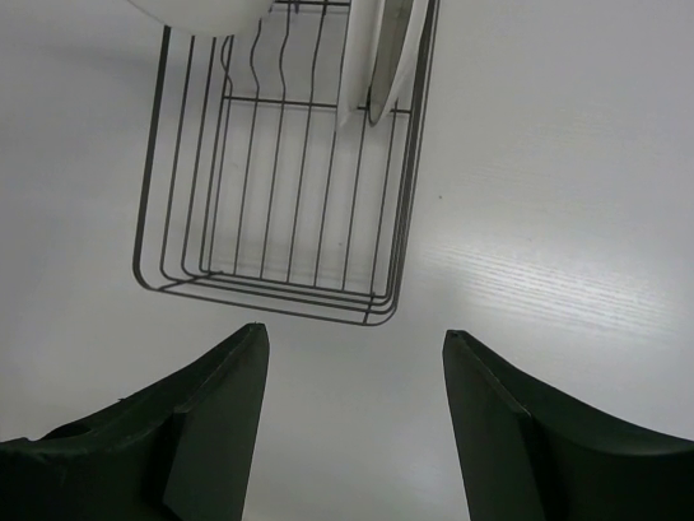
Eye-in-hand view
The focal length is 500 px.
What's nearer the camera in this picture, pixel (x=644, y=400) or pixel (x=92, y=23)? pixel (x=644, y=400)
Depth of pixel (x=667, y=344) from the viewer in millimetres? 473 millimetres
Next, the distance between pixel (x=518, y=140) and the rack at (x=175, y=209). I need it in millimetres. 383 millimetres
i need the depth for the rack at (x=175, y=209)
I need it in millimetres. 577 millimetres
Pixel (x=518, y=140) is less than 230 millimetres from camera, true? no
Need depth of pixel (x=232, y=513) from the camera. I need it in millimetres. 110 millimetres
